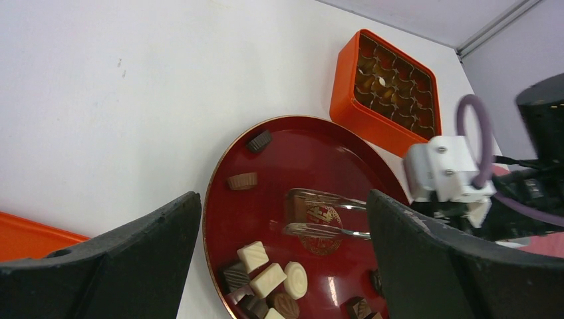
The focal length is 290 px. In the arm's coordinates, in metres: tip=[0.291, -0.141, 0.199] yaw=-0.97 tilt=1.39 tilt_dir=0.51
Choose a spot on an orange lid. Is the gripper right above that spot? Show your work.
Orange lid: at (26, 232)
Spot straight below the gripper: (211, 252)
Gap right in the image: about -0.153 m
Gap up in the image: about 0.007 m
Image right, in the arm's axes = (cos(yaw), sin(yaw)) = (cos(-0.97), sin(-0.97)) = (0.565, -0.825)
Image up, in the arm's axes = (-sin(yaw), cos(yaw)) = (0.825, 0.565)
Move = gap right * image right + gap up * image up = -0.153 * (0.565, -0.825) + 0.007 * (0.825, 0.565) = (-0.081, 0.130) m
Target = tip + move = (0.291, -0.141) + (-0.081, 0.130) = (0.210, -0.011) m
Length of the move = sqrt((-0.081)^2 + 0.130^2) = 0.153 m
Lined up (within 0.02 m)? 0.153 >= 0.02, so no
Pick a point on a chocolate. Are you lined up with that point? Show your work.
Chocolate: at (266, 280)
Spot straight below the gripper: (211, 252)
Gap right in the image: about 0.059 m
Gap up in the image: about -0.024 m
Image right, in the arm's axes = (cos(yaw), sin(yaw)) = (cos(-0.97), sin(-0.97)) = (0.565, -0.825)
Image up, in the arm's axes = (-sin(yaw), cos(yaw)) = (0.825, 0.565)
Move = gap right * image right + gap up * image up = 0.059 * (0.565, -0.825) + (-0.024) * (0.825, 0.565) = (0.014, -0.062) m
Target = tip + move = (0.291, -0.141) + (0.014, -0.062) = (0.305, -0.203) m
Length of the move = sqrt(0.014^2 + (-0.062)^2) = 0.064 m
Lined up (within 0.02 m)? 0.064 >= 0.02, so no
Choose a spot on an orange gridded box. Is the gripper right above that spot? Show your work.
Orange gridded box: at (389, 87)
Spot straight below the gripper: (211, 252)
Gap right in the image: about 0.268 m
Gap up in the image: about 0.292 m
Image right, in the arm's axes = (cos(yaw), sin(yaw)) = (cos(-0.97), sin(-0.97)) = (0.565, -0.825)
Image up, in the arm's axes = (-sin(yaw), cos(yaw)) = (0.825, 0.565)
Move = gap right * image right + gap up * image up = 0.268 * (0.565, -0.825) + 0.292 * (0.825, 0.565) = (0.392, -0.056) m
Target = tip + move = (0.291, -0.141) + (0.392, -0.056) = (0.683, -0.197) m
Length of the move = sqrt(0.392^2 + (-0.056)^2) = 0.396 m
Lined up (within 0.02 m)? 0.396 >= 0.02, so no
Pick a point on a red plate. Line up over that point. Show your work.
Red plate: at (299, 153)
Spot straight below the gripper: (211, 252)
Gap right in the image: about 0.107 m
Gap up in the image: about 0.142 m
Image right, in the arm's axes = (cos(yaw), sin(yaw)) = (cos(-0.97), sin(-0.97)) = (0.565, -0.825)
Image up, in the arm's axes = (-sin(yaw), cos(yaw)) = (0.825, 0.565)
Move = gap right * image right + gap up * image up = 0.107 * (0.565, -0.825) + 0.142 * (0.825, 0.565) = (0.178, -0.008) m
Target = tip + move = (0.291, -0.141) + (0.178, -0.008) = (0.469, -0.149) m
Length of the move = sqrt(0.178^2 + (-0.008)^2) = 0.178 m
Lined up before moving (within 0.02 m)? 0.178 >= 0.02, so no
